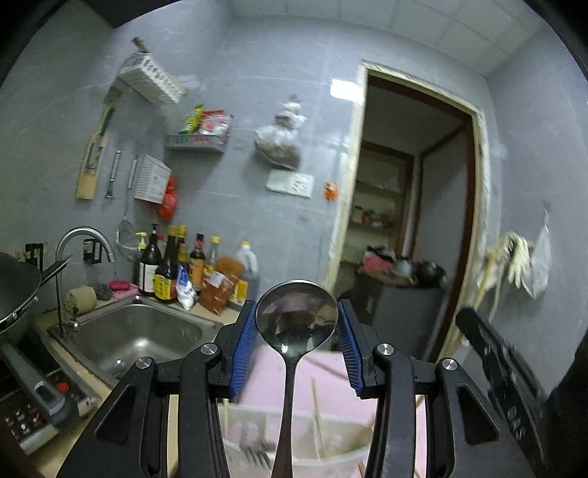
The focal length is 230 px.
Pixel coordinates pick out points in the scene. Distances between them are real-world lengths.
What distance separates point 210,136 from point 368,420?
98.0 cm

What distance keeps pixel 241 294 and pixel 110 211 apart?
55.4 centimetres

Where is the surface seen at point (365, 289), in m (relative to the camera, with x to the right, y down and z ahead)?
(0.475, 0.285, 1.472)

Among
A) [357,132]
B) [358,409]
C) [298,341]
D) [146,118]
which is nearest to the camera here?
[298,341]

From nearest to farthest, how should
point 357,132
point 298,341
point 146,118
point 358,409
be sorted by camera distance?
1. point 298,341
2. point 358,409
3. point 146,118
4. point 357,132

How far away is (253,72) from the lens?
0.827 m

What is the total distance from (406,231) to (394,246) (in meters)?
0.198

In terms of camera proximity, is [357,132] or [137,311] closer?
[137,311]

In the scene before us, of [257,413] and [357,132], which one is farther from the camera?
[357,132]

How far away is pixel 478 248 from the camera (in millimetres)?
832

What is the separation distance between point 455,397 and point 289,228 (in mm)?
826

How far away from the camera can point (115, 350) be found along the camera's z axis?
0.475 meters

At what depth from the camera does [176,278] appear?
68.1 cm

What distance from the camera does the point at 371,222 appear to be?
6.999 ft

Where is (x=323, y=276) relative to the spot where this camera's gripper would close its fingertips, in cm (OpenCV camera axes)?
(10.9, 7.7, 74.3)

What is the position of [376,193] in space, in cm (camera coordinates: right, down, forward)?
(82.4, -55.0, 215.0)

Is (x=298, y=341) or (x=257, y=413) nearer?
(x=298, y=341)

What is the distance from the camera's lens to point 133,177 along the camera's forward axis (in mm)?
630

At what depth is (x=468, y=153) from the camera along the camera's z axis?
2.982 ft

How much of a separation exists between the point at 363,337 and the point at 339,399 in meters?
0.415

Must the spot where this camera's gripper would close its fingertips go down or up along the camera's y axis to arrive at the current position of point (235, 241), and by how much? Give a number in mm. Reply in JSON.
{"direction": "up", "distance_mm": 61}

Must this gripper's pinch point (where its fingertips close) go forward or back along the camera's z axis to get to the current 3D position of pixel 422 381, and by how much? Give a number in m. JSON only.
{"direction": "back", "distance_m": 0.064}

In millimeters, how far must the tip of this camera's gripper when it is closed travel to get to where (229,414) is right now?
189

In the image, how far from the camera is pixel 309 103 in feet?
2.715

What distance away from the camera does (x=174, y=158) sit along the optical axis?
852 mm

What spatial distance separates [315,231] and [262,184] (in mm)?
278

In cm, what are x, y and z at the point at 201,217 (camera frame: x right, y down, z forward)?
(-38.8, -12.8, 87.2)
